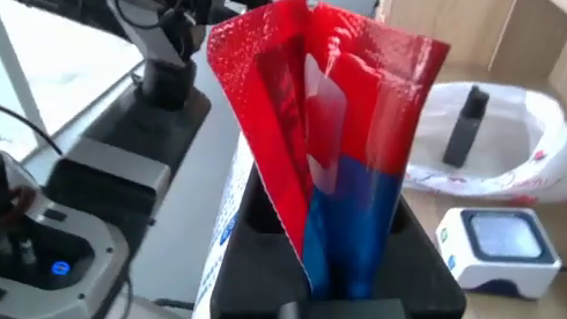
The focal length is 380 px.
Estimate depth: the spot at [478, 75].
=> 97.8cm
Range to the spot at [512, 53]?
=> 91.1cm
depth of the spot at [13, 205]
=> 37.2cm
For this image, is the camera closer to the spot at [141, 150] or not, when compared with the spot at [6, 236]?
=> no
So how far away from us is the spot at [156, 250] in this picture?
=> 139.3cm
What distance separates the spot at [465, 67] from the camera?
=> 98.1cm
